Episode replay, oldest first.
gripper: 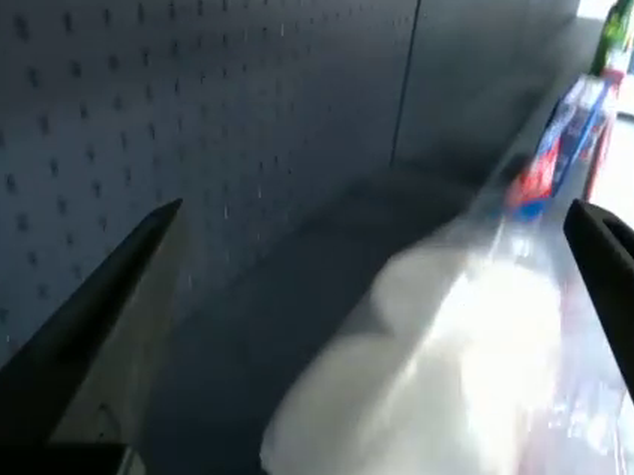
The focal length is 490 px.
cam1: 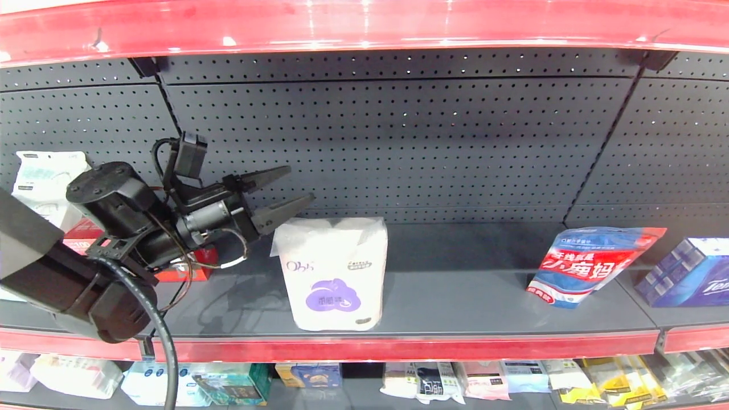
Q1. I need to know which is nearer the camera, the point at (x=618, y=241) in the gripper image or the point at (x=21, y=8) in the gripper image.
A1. The point at (x=618, y=241) in the gripper image.

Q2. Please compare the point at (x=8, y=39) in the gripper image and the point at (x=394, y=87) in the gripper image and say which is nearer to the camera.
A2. The point at (x=8, y=39) in the gripper image.

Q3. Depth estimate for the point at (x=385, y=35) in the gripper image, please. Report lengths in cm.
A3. 62.6 centimetres.

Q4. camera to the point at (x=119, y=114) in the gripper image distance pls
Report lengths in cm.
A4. 31.8 centimetres.

